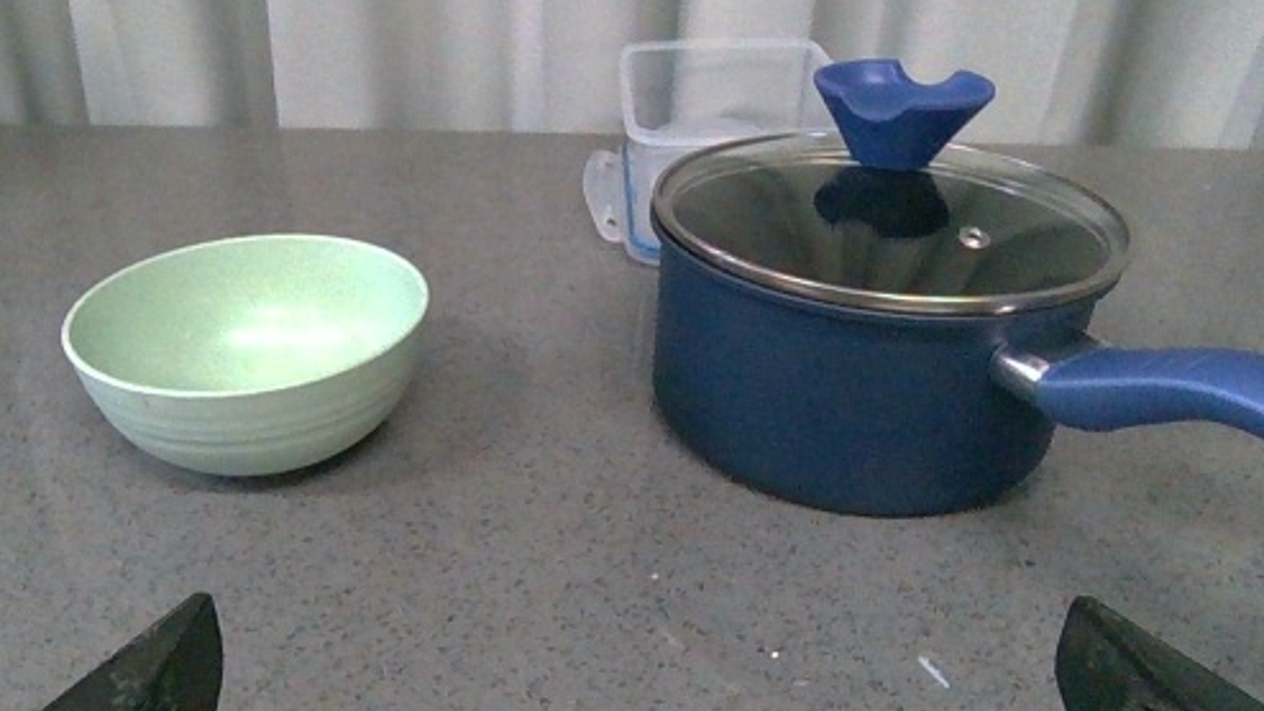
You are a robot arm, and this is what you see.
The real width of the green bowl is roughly 12.3 cm.
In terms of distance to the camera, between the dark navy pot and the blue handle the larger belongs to the dark navy pot.
